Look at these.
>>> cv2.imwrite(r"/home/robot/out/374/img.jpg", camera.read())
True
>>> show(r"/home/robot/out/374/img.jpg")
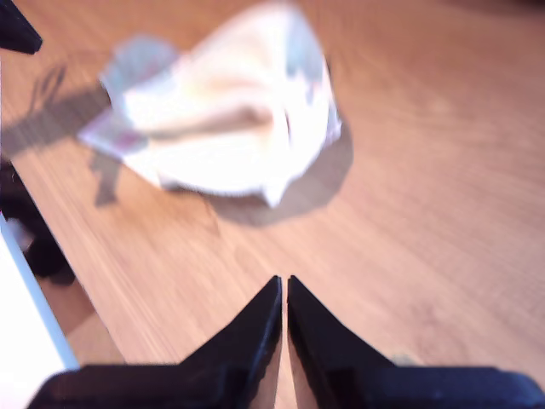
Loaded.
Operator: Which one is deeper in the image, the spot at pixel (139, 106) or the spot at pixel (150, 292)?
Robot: The spot at pixel (139, 106) sits farther back.
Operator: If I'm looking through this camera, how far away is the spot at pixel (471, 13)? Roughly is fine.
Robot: The camera is 35 cm from the spot at pixel (471, 13).
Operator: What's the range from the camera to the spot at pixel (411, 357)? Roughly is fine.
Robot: The camera is 21 cm from the spot at pixel (411, 357).
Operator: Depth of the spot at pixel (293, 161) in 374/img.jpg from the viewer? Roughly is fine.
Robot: 26 cm or so.
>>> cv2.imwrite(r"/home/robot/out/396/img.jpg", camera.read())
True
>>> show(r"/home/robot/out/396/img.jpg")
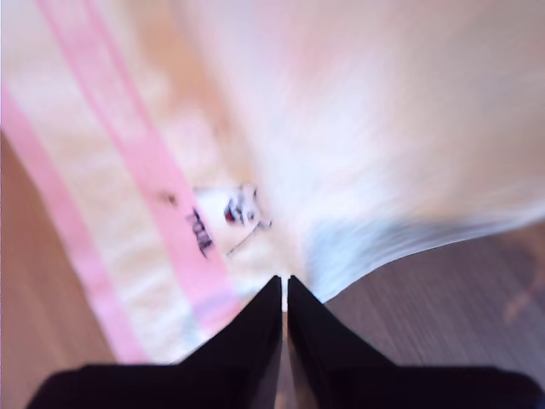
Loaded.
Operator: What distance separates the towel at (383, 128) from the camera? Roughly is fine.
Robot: Around 18 cm.
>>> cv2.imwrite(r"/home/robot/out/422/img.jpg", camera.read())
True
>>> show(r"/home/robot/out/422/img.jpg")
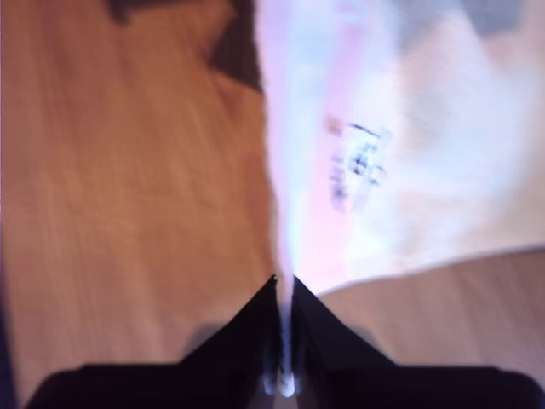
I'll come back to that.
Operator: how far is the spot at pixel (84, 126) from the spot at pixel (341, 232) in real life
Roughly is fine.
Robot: It's about 11 cm.
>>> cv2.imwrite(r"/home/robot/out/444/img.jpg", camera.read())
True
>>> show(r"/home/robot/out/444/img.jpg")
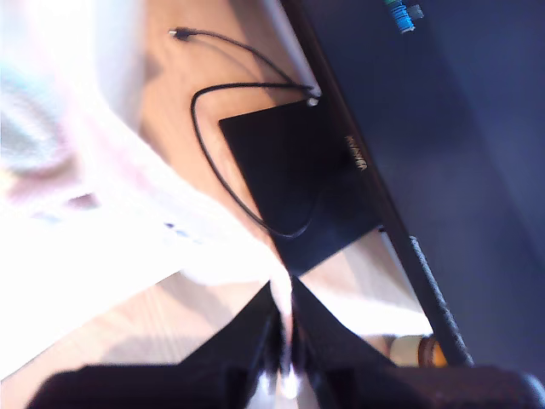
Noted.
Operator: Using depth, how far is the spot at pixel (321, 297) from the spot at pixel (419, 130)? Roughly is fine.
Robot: That's roughly 21 cm.
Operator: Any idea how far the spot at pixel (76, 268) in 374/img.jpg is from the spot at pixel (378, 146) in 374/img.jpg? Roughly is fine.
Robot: About 24 cm apart.
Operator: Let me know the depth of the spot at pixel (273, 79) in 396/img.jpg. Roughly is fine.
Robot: The depth is 18 cm.
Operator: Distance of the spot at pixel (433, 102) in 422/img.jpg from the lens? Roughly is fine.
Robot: I'd estimate 17 cm.
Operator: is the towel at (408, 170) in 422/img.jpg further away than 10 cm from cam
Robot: Yes
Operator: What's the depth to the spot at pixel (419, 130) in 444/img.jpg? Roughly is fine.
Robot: The camera is 30 cm from the spot at pixel (419, 130) in 444/img.jpg.
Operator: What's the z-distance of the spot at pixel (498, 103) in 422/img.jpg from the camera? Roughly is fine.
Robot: I'd say 17 cm.
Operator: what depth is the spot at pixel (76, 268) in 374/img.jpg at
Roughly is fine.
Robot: Roughly 29 cm.
